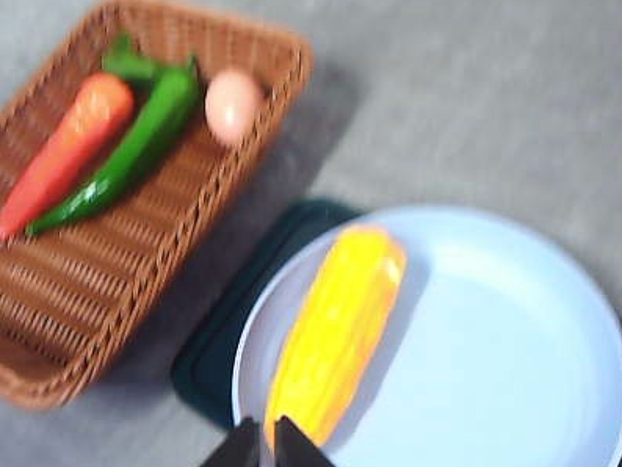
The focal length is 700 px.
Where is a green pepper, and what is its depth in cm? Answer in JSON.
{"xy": [173, 85], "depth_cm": 50.6}
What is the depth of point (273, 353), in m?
0.402
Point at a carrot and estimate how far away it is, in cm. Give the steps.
Pixel: (99, 112)
Opposite edges: (18, 231), (120, 78)
Span in the image = √((120 − 18)² + (231 − 78)²) = 184 px
Real span ≈ 13.2 cm
Distance from the camera = focal length × real span ÷ span in the image = 700 × 13.2 ÷ 184 = 50.2 cm
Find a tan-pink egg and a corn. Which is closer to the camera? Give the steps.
Tan-pink egg: pixel (235, 97), depth ≈ 47.6 cm
Corn: pixel (336, 333), depth ≈ 36.6 cm
Comparison: 36.6 < 47.6
Answer: corn
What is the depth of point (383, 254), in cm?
38.5
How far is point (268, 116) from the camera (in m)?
0.446
